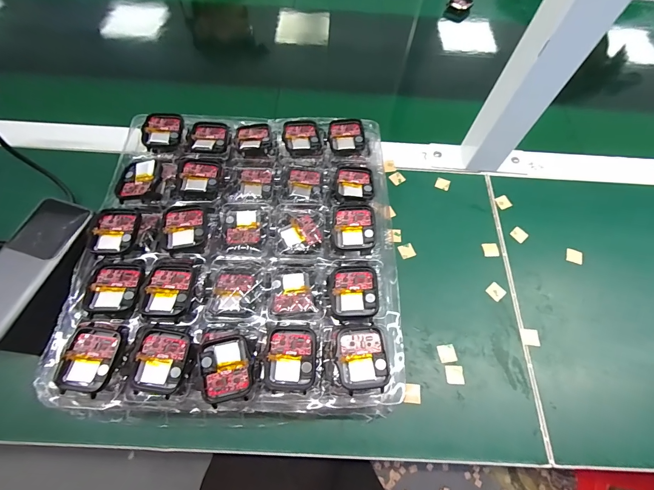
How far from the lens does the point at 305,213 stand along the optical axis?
297 mm

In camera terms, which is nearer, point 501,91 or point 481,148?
point 501,91

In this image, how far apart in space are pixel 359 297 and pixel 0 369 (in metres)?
0.318

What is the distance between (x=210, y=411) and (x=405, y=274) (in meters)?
0.213

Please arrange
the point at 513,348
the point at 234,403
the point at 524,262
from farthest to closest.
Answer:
the point at 524,262 → the point at 513,348 → the point at 234,403

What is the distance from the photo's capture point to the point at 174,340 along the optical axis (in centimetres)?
23.4

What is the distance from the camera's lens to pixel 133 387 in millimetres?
223

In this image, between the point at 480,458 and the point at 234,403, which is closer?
the point at 234,403

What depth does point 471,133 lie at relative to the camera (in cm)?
37.6

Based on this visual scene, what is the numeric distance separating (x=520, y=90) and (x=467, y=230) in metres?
0.142

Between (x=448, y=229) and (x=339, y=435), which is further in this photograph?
(x=448, y=229)

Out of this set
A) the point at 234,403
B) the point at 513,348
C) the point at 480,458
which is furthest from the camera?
the point at 513,348

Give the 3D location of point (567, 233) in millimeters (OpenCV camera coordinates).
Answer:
(274, -13, 357)

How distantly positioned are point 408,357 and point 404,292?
62 millimetres

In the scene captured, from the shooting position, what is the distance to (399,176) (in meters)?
0.379

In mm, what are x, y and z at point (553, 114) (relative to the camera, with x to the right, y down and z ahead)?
(324, -188, 449)

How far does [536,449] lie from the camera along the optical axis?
25.9 cm

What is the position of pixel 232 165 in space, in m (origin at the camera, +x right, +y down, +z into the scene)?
(-0.095, -0.080, 0.316)

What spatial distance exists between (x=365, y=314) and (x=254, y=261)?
0.342 feet

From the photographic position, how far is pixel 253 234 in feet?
0.946

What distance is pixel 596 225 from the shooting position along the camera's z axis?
0.363 metres

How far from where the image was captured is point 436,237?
0.346 m

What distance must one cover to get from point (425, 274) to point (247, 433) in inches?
8.68
